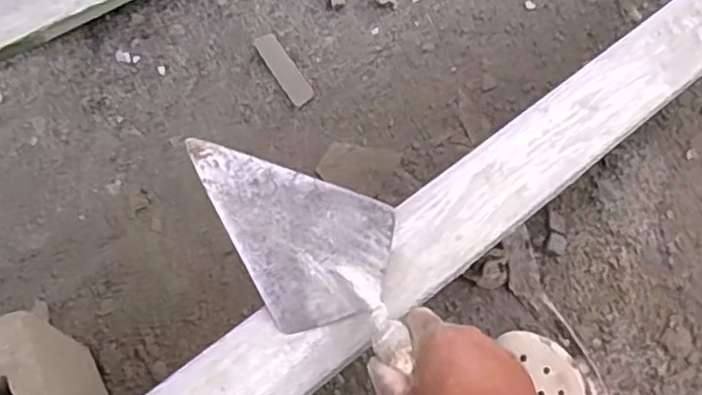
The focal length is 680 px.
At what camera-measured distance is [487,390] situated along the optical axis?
0.42 meters

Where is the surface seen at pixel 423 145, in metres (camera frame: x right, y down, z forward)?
(0.093, -0.066, 0.860)

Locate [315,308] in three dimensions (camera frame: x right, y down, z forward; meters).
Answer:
(-0.029, 0.089, 0.543)

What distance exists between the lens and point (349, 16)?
0.92 m

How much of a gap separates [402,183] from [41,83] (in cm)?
46.7

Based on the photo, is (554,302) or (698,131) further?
(698,131)

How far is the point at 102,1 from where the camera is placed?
0.84 metres

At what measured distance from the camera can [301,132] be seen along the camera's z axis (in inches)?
33.59

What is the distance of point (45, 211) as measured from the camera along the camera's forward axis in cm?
78.4

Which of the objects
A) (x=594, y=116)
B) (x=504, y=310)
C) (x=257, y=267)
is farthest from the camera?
(x=504, y=310)

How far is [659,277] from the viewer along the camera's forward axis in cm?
78.9

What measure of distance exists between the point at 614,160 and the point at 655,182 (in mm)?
57

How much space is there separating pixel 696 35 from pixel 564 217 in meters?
0.25

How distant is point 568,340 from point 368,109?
1.220ft

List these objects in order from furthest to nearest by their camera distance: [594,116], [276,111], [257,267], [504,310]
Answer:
[276,111], [504,310], [594,116], [257,267]

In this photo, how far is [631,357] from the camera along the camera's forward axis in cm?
75.4

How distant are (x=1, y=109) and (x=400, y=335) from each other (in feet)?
1.98

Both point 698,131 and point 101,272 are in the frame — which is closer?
point 101,272

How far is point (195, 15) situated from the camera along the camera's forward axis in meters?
0.92

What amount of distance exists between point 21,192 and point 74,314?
0.16 metres

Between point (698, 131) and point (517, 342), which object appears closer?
point (517, 342)

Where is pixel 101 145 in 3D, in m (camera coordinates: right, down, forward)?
(-0.312, -0.065, 0.843)

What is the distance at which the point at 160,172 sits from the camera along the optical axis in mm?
840
